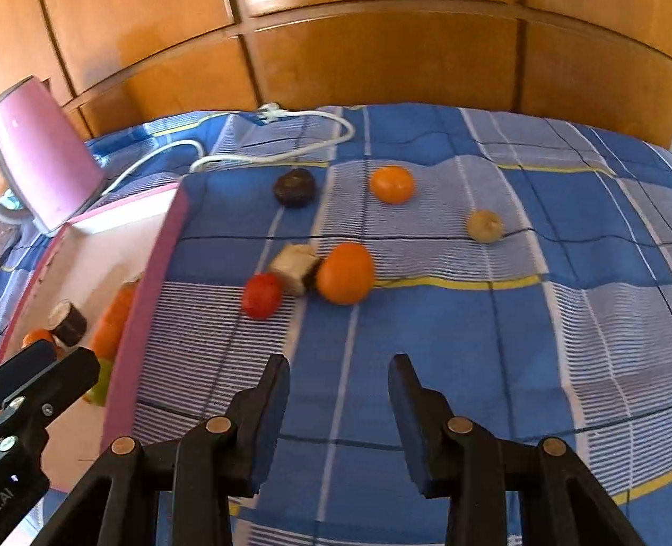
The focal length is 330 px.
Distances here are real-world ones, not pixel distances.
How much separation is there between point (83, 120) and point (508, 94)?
75.4 centimetres

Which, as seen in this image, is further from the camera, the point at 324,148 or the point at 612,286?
the point at 324,148

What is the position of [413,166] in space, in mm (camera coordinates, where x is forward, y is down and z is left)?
(301, -104, -76)

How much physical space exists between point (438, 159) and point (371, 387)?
9.13 inches

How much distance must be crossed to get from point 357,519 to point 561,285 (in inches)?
7.65

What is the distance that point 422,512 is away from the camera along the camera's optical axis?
11.8cm

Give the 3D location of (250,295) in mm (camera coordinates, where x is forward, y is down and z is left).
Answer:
(201, 14, 54)

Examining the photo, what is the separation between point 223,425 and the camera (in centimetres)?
7.4

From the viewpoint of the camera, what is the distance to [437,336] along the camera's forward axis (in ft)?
0.61

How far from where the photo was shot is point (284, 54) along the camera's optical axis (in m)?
0.38

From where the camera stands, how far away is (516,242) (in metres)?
0.22

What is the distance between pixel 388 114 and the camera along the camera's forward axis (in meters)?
0.38

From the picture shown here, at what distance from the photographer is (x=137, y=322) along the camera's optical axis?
194 mm

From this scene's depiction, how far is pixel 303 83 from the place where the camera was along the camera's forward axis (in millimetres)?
410

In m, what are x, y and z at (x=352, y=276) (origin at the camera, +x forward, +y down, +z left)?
(0.193, 0.002, -0.010)

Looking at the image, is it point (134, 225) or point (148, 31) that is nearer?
point (134, 225)

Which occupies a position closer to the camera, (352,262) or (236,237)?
(352,262)

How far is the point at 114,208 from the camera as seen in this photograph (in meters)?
0.30

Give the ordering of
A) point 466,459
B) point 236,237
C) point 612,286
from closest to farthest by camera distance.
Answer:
point 466,459, point 612,286, point 236,237

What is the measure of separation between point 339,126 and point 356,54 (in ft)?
0.39

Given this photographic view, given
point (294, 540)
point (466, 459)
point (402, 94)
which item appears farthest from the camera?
point (402, 94)

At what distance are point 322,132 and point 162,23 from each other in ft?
1.05

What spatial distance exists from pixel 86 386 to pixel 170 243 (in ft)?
0.59
